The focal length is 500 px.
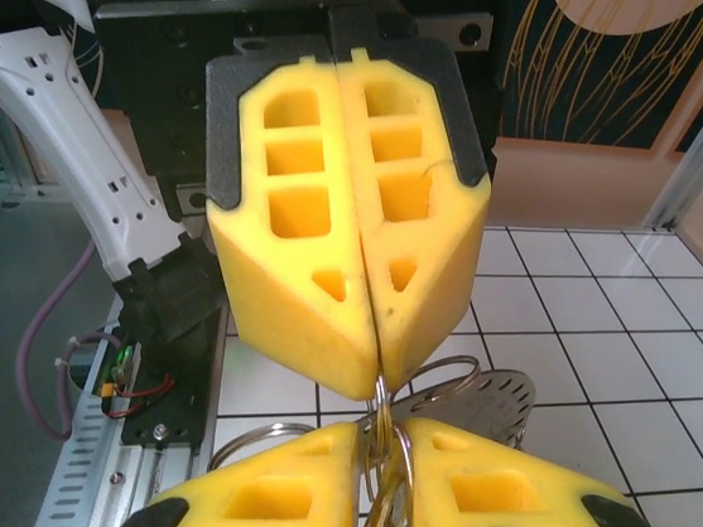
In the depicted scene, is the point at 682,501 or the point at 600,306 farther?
the point at 600,306

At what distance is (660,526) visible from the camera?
1.473 ft

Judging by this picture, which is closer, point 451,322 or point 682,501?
point 451,322

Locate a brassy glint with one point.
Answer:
[385,422]

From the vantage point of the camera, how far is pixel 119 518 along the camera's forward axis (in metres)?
0.412

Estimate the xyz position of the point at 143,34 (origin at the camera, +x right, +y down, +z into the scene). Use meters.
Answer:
(-0.047, -0.051, 0.113)

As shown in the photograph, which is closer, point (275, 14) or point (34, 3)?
point (275, 14)

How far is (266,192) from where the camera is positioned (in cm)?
8.6

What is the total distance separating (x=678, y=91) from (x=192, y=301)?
2.410ft

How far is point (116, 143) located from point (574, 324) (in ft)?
1.815

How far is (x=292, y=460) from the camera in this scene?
0.244 feet

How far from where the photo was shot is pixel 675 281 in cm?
71.1

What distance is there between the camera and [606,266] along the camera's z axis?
2.360ft

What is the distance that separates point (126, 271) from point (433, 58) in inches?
14.38

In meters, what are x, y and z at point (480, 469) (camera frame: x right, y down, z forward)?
(0.018, 0.029, 0.070)

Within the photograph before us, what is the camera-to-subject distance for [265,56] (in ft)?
0.344

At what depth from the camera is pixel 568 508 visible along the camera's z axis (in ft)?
0.195

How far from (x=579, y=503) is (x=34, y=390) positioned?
0.551 m
